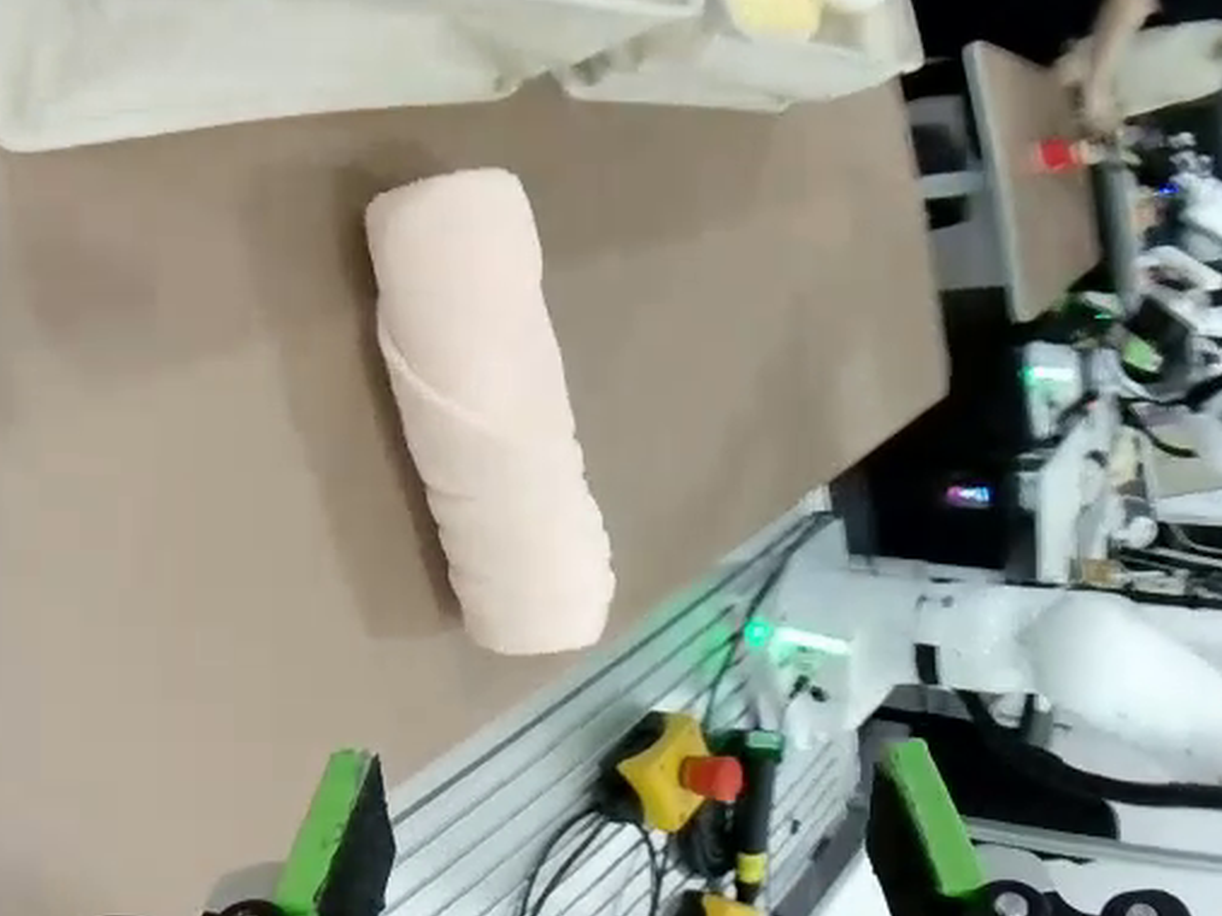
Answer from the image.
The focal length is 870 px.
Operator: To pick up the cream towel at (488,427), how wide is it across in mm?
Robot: Somewhere near 73 mm.
